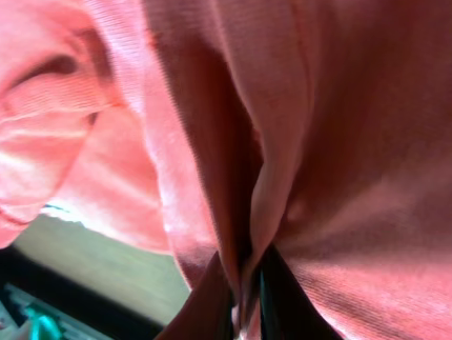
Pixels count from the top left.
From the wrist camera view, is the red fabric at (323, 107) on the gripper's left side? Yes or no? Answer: no
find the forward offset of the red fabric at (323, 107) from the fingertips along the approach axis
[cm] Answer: Approximately 1.5 cm.
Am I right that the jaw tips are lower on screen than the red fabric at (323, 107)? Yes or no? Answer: Yes.
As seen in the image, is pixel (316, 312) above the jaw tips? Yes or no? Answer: No.
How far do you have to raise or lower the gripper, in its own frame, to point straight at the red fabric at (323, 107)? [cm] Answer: Up: 4.3 cm.
